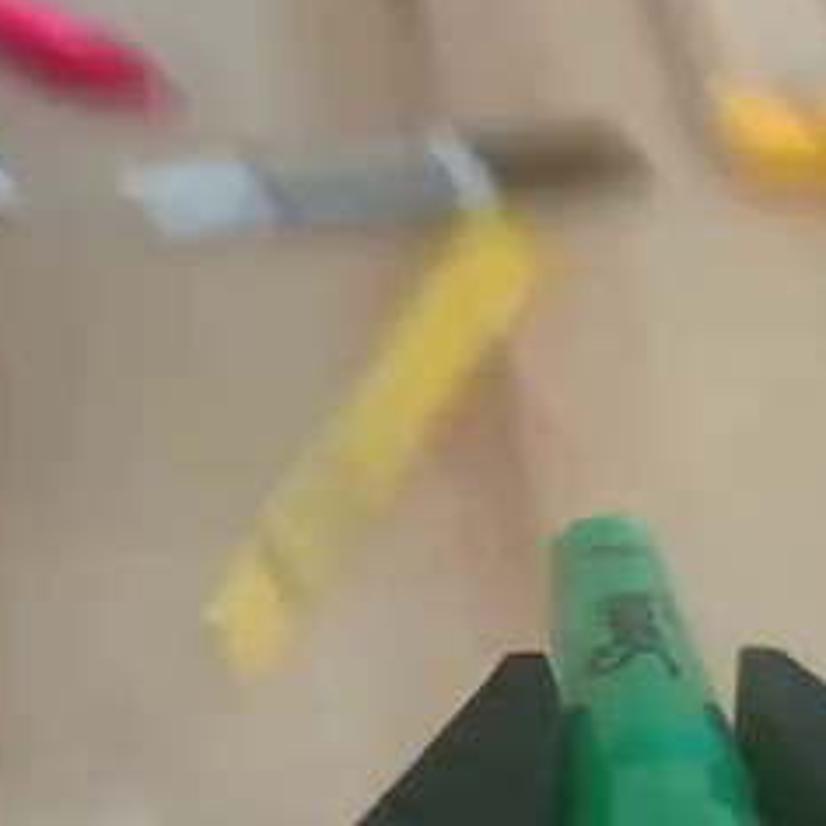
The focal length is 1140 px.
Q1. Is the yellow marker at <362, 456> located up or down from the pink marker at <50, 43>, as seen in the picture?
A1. down

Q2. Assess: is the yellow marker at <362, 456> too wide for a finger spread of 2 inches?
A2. No.

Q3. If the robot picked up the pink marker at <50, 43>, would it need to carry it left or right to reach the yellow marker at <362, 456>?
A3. right

